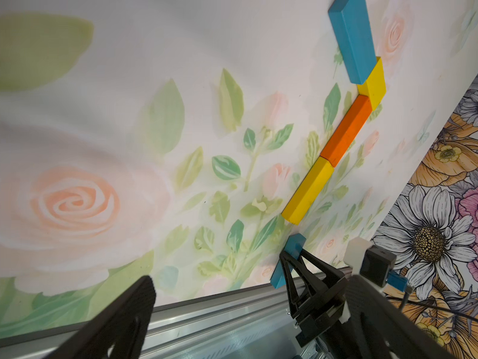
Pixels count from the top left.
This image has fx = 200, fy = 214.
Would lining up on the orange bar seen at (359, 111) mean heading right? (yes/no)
Yes
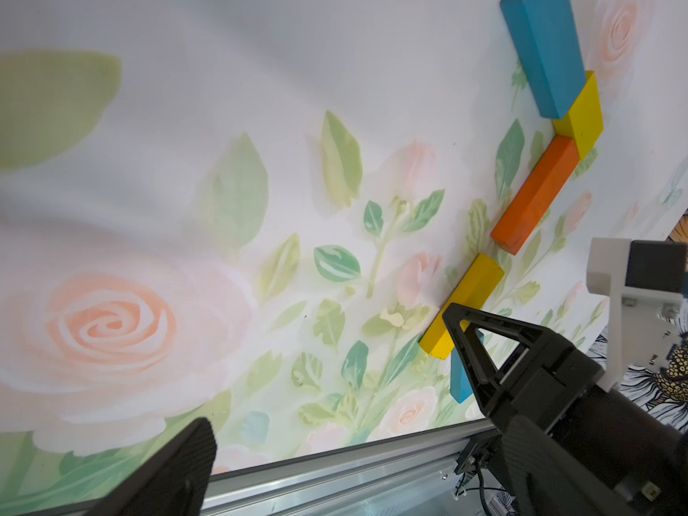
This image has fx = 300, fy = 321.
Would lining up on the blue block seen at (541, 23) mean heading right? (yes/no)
Yes
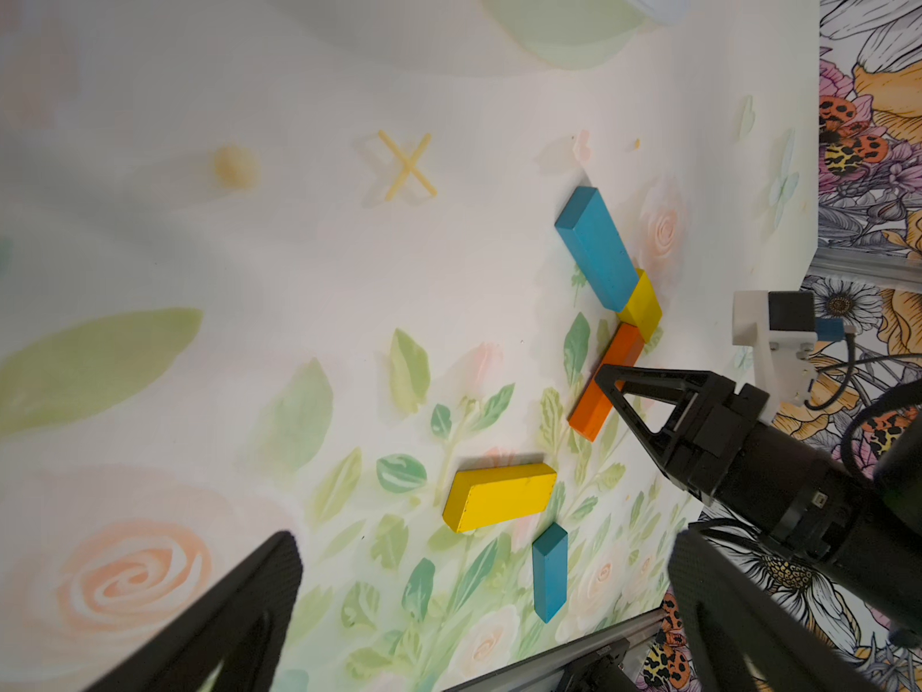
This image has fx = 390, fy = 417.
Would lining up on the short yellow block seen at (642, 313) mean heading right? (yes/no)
Yes
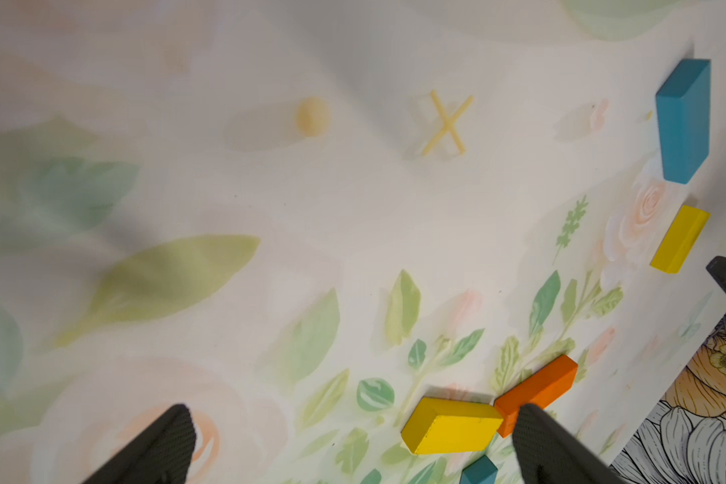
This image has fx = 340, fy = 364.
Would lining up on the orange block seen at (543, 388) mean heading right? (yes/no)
Yes
